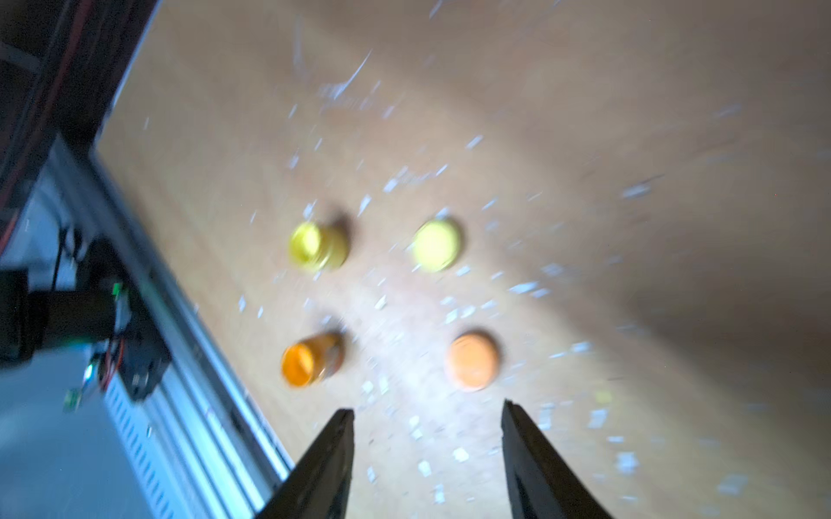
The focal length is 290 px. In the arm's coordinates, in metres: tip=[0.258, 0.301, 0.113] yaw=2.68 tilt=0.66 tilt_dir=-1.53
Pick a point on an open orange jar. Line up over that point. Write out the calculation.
Open orange jar: at (310, 359)
Going straight down, the gripper lands at: (476, 356)
Gap right in the picture ≈ -0.116 m
Gap up in the picture ≈ -0.007 m
Picture right, in the arm's axes = (cos(yaw), sin(yaw)) = (cos(2.68), sin(2.68)) = (-0.895, 0.445)
Picture up, in the arm's axes = (-sin(yaw), cos(yaw)) = (-0.445, -0.895)
Move = gap right × picture right + gap up × picture up = -0.116 × (-0.895, 0.445) + (-0.007) × (-0.445, -0.895) = (0.107, -0.045) m
Target = tip + move = (0.258, 0.301) + (0.107, -0.045) = (0.365, 0.256) m
Distance to move = √(0.107² + (-0.045)²) = 0.116 m
Lined up to begin with (within 0.02 m)? 0.116 ≥ 0.02, so no
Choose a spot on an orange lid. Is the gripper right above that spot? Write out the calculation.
Orange lid: at (472, 361)
Going straight down, the gripper lands at: (476, 356)
Gap right in the picture ≈ -0.004 m
Gap up in the picture ≈ -0.004 m
Picture right, in the arm's axes = (cos(yaw), sin(yaw)) = (cos(2.68), sin(2.68)) = (-0.895, 0.445)
Picture up, in the arm's axes = (-sin(yaw), cos(yaw)) = (-0.445, -0.895)
Move = gap right × picture right + gap up × picture up = -0.004 × (-0.895, 0.445) + (-0.004) × (-0.445, -0.895) = (0.005, 0.002) m
Target = tip + move = (0.258, 0.301) + (0.005, 0.002) = (0.263, 0.303) m
Distance to move = √(0.005² + 0.002²) = 0.005 m
Lined up (within 0.02 m)? 0.005 < 0.02, so yes
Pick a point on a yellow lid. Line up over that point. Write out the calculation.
Yellow lid: at (436, 245)
Going straight down, the gripper lands at: (476, 356)
Gap right in the picture ≈ -0.027 m
Gap up in the picture ≈ 0.069 m
Picture right, in the arm's axes = (cos(yaw), sin(yaw)) = (cos(2.68), sin(2.68)) = (-0.895, 0.445)
Picture up, in the arm's axes = (-sin(yaw), cos(yaw)) = (-0.445, -0.895)
Move = gap right × picture right + gap up × picture up = -0.027 × (-0.895, 0.445) + 0.069 × (-0.445, -0.895) = (-0.007, -0.074) m
Target = tip + move = (0.258, 0.301) + (-0.007, -0.074) = (0.251, 0.227) m
Distance to move = √((-0.007)² + (-0.074)²) = 0.074 m
Lined up to begin with (within 0.02 m)? 0.074 ≥ 0.02, so no
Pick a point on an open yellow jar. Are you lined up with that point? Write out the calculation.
Open yellow jar: at (317, 245)
Going straight down, the gripper lands at: (476, 356)
Gap right in the picture ≈ -0.114 m
Gap up in the picture ≈ 0.070 m
Picture right, in the arm's axes = (cos(yaw), sin(yaw)) = (cos(2.68), sin(2.68)) = (-0.895, 0.445)
Picture up, in the arm's axes = (-sin(yaw), cos(yaw)) = (-0.445, -0.895)
Move = gap right × picture right + gap up × picture up = -0.114 × (-0.895, 0.445) + 0.070 × (-0.445, -0.895) = (0.071, -0.113) m
Target = tip + move = (0.258, 0.301) + (0.071, -0.113) = (0.329, 0.188) m
Distance to move = √(0.071² + (-0.113)²) = 0.133 m
Lined up (within 0.02 m)? 0.133 ≥ 0.02, so no
